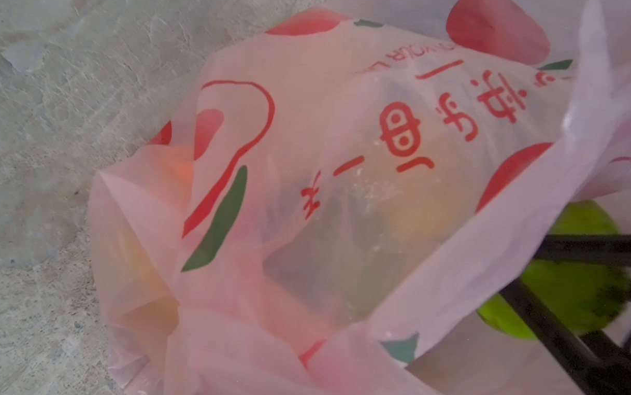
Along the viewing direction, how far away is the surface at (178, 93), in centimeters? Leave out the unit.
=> 17.9
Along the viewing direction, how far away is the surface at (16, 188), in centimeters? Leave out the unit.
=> 13.1
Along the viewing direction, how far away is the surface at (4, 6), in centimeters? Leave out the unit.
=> 14.0
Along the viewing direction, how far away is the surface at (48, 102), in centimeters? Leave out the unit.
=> 14.3
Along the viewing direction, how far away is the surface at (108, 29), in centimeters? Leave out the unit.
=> 16.5
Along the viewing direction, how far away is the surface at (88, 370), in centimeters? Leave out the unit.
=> 13.4
